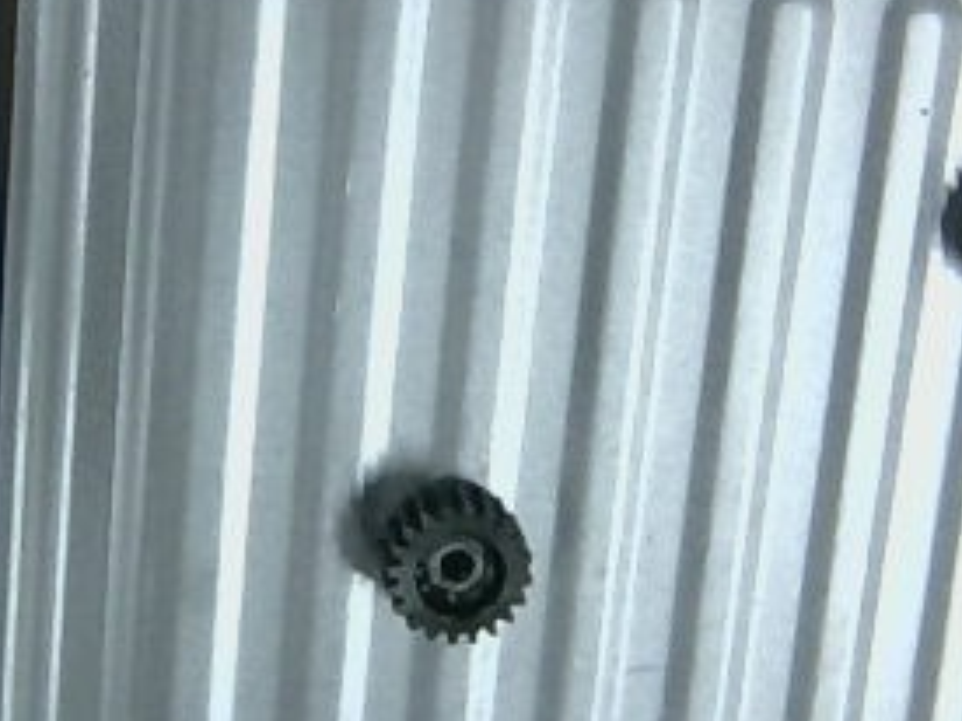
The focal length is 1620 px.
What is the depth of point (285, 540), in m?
0.238
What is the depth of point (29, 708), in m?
0.234
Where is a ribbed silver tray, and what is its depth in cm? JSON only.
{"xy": [508, 113], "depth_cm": 23.1}
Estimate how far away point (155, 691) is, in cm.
23.9
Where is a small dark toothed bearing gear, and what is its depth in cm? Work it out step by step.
Position in the image: (453, 544)
Endpoints: (398, 507), (510, 618)
Size in pixels = √((510 - 398)² + (618 - 507)²) = 158 px
True size ≈ 2.2 cm
Depth = focal length · true size / size in pixels = 1620 · 2.2 / 158 = 22.6 cm
